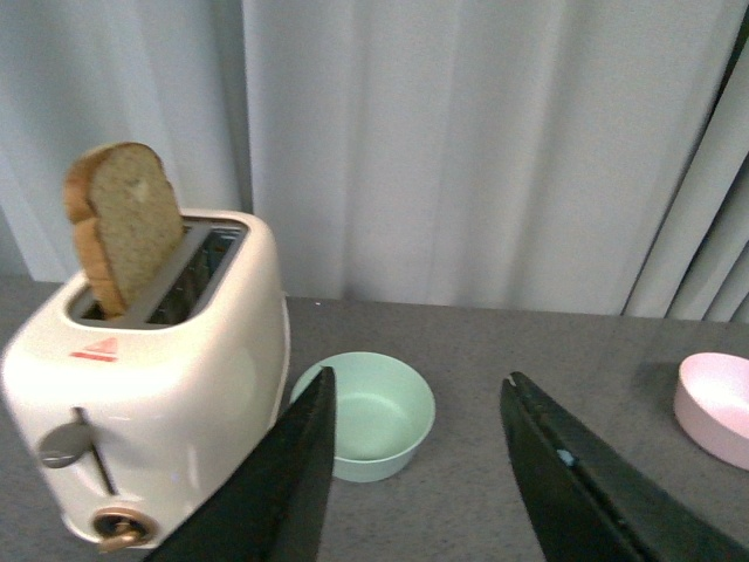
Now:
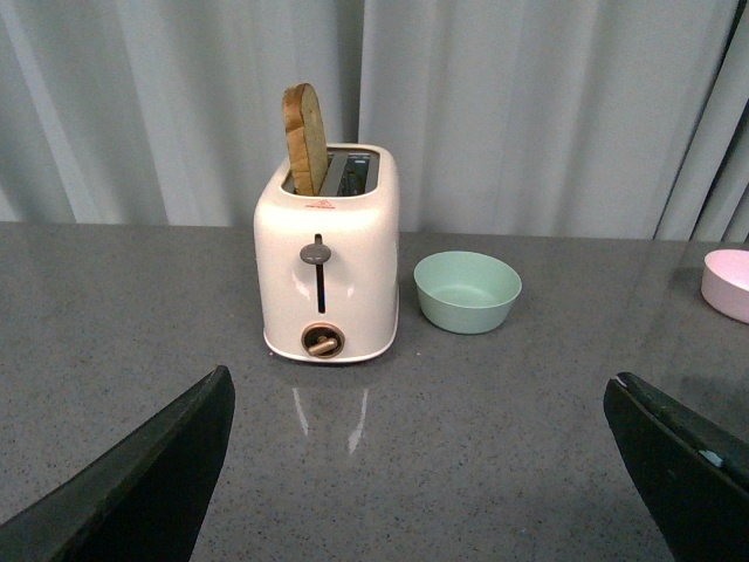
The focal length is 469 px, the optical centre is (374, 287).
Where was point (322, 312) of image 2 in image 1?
[113, 494]
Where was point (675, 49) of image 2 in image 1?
[654, 98]
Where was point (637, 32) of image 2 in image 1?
[606, 74]
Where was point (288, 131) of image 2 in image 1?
[75, 223]
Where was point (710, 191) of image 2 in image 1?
[691, 262]
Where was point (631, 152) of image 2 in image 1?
[597, 218]
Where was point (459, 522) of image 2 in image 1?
out of view
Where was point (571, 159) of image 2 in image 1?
[524, 223]
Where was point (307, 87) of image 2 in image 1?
[119, 151]
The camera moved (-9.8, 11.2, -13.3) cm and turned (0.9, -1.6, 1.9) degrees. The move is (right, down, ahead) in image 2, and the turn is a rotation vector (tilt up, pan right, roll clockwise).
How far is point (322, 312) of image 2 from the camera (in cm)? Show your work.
In image 1: (113, 494)
Lens distortion: small
Corrected for the turn = (113, 494) rotated by (-0.9, 1.6, -1.9) degrees = (135, 508)
Parallax in y = 508 − 312 = 196 px
Pixels from centre = 508 − 287 = 221 px
Depth = (focal length × move down − pixels from centre × move ahead) ÷ parallax = (469 × 11.2 − 221 × (-13.3)) ÷ 196 = (5252.8 − (-2939.3)) ÷ 196 = 8192.1 ÷ 196 = 41.8 cm
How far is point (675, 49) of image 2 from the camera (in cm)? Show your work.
In image 1: (654, 98)
Lens distortion: small
Corrected for the turn = (654, 98) rotated by (-0.9, 1.6, -1.9) degrees = (664, 94)
Parallax in y = 94 − 49 = 45 px
Pixels from centre = 94 − 287 = -193 px
Depth = (focal length × move down − pixels from centre × move ahead) ÷ parallax = (469 × 11.2 − (-193) × (-13.3)) ÷ 45 = (5252.8 − 2566.9) ÷ 45 = 2685.9 ÷ 45 = 59.7 cm
